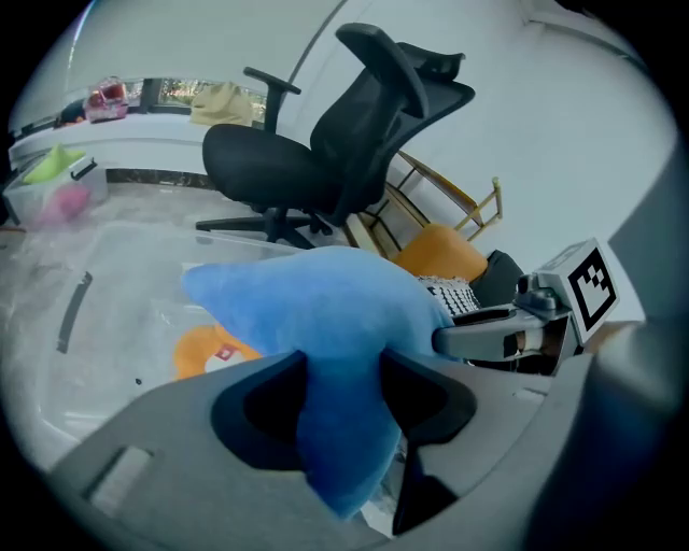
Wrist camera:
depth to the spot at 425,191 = 116 centimetres.
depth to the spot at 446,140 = 96 centimetres.
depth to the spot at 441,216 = 110 centimetres.
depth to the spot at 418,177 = 121 centimetres.
